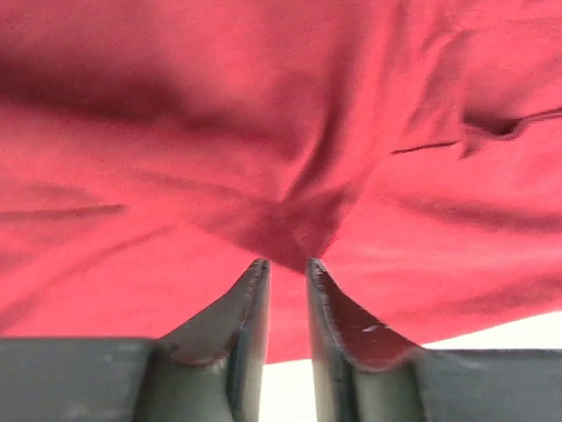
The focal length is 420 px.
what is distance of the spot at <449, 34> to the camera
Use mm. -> approx. 138 millimetres
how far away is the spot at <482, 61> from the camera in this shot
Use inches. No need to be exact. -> approx. 6 inches
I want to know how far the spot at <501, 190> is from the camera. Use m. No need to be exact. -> approx. 0.18 metres
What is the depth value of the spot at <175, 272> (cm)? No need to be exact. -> approx. 18 centimetres
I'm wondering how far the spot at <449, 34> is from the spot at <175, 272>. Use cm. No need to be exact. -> approx. 14 centimetres
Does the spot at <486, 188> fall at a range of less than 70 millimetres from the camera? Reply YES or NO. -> NO
